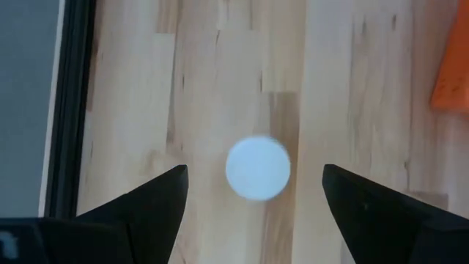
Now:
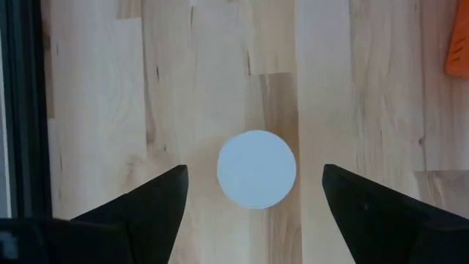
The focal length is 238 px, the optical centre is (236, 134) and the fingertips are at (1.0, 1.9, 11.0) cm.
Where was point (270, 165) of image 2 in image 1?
[270, 166]
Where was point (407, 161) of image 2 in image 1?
[392, 181]
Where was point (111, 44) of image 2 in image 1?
[147, 53]
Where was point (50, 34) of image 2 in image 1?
[99, 40]
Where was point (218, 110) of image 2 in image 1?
[231, 119]
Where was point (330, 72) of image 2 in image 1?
[330, 96]
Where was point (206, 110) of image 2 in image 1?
[220, 118]
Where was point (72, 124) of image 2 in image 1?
[105, 118]
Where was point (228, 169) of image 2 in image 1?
[235, 166]
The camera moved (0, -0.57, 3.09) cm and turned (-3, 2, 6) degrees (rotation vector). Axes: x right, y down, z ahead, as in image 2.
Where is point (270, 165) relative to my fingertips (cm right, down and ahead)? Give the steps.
In image 1: (270, 166)
Lens distortion: small
Without the rotation = (270, 166) rotated by (3, -2, -6) degrees = (264, 150)
Disparity in y = 150 − 165 = -15 px
Pixels from centre = 150 − 134 = 16 px
Depth = (focal length × move down − pixels from centre × move ahead) / disparity = (238 × (-0.57) − 16 × 3.09) / (-15) = (-135.66 − 49.44) / (-15) = -185.1 / (-15) = 12.3 cm
Right of the camera = (x − centre x) × depth / focal length = (270 − 236) × 12.3 / 238 = 1.8 cm
Down from the camera = (y − centre y) × depth / focal length = (165 − 134) × 12.3 / 238 = 1.6 cm
Offset = (right, down, depth) − fingertips = (1.8, 1.6, 12.3) − (1.0, 1.9, 11.0) = (0.8, -0.3, 1.3) cm
Between the fingers? maybe
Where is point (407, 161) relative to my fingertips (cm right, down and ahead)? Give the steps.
In image 1: (392, 181)
Lens distortion: small
Without the rotation = (392, 181) rotated by (3, -2, -6) degrees = (383, 152)
Disparity in x = 383 − 407 = -24 px
Pixels from centre = 383 − 236 = 147 px
Depth = (focal length × move right − pixels from centre × move ahead) / disparity = (238 × 0 − 147 × 3.09) / (-24) = (0 − 454.23) / (-24) = -454.23 / (-24) = 18.9 cm
Right of the camera = (x − centre x) × depth / focal length = (407 − 236) × 18.9 / 238 = 13.6 cm
Down from the camera = (y − centre y) × depth / focal length = (161 − 134) × 18.9 / 238 = 2.1 cm
Offset = (right, down, depth) − fingertips = (13.6, 2.1, 18.9) − (1.0, 1.9, 11.0) = (12.6, 0.2, 7.9) cm
Between the fingers? no
